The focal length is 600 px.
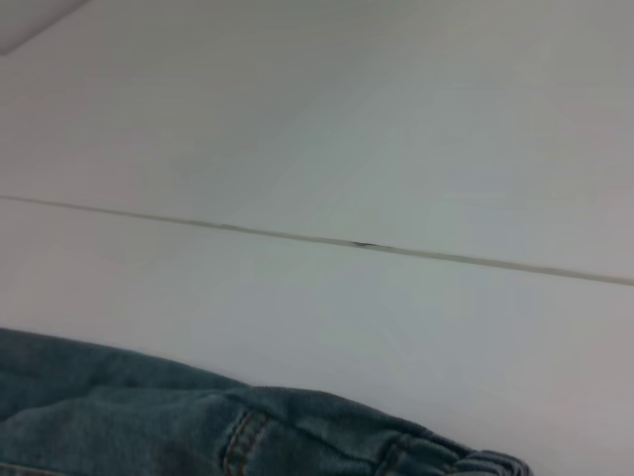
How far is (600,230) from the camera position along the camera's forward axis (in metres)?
0.359

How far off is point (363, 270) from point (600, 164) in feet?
0.580

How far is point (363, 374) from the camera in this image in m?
0.321

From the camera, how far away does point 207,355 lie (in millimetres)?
357

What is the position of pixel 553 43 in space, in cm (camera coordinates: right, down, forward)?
(20.9, -17.8, 55.0)

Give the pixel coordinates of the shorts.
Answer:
[199,427]

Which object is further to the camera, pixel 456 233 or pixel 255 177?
pixel 255 177

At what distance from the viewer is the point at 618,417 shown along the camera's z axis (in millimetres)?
270

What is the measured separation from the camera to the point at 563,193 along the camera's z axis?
39.1 cm

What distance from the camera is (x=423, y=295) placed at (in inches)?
13.89

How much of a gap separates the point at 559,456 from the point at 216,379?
18.0 centimetres

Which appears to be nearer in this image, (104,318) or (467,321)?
(467,321)

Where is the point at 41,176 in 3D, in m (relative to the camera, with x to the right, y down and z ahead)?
(-0.275, -0.062, 0.590)

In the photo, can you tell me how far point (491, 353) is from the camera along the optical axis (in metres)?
0.311

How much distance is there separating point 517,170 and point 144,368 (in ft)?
0.916

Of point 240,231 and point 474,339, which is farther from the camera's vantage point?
point 240,231

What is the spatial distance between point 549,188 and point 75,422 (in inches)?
12.57

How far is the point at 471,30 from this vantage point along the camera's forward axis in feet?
2.004
